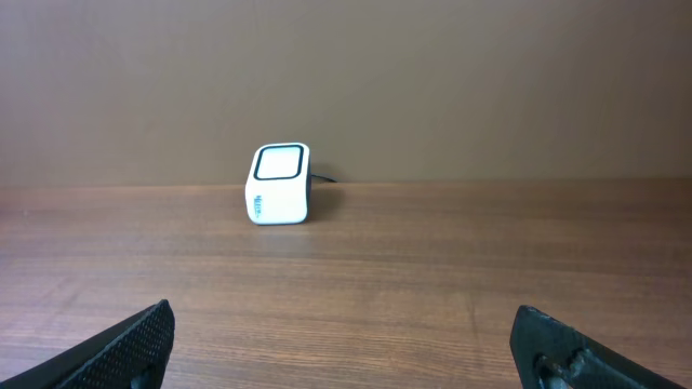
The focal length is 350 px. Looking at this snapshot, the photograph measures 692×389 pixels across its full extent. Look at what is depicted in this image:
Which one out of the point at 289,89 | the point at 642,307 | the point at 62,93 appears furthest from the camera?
the point at 62,93

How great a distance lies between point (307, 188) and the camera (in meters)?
0.516

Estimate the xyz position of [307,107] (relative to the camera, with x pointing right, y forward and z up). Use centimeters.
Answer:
(-5.9, 58.5, 14.3)

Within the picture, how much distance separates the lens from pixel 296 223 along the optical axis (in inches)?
20.41

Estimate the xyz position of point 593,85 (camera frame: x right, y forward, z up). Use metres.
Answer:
(0.369, 0.512, 0.158)

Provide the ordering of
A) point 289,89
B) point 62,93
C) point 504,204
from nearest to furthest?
point 504,204, point 289,89, point 62,93

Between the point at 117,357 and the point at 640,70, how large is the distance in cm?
66.7

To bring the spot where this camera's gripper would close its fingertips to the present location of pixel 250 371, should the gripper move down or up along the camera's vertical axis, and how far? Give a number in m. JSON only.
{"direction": "down", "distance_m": 0.117}

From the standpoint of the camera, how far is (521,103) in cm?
53.6

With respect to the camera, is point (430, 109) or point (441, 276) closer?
point (441, 276)

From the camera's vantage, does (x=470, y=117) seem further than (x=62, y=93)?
No

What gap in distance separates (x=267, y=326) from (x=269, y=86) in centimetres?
39.0

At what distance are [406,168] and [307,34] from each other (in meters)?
0.269

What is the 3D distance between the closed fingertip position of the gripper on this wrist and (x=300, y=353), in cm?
24.2

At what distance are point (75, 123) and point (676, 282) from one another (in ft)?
3.044

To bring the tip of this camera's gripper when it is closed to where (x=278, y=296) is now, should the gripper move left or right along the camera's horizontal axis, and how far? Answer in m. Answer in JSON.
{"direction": "left", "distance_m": 0.069}

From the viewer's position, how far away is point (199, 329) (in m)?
0.344

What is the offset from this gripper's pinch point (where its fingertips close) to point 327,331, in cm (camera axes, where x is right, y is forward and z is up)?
(-1.5, 23.5, -9.5)

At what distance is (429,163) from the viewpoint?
602mm

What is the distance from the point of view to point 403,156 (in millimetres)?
602

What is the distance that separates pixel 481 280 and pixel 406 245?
0.335 feet

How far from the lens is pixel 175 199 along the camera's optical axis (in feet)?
2.069

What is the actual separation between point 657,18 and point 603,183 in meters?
0.238

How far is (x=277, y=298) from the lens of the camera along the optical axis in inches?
14.75

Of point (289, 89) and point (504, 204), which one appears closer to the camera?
point (504, 204)

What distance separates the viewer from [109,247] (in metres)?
0.493

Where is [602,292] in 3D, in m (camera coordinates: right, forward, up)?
(0.261, 0.348, -0.100)
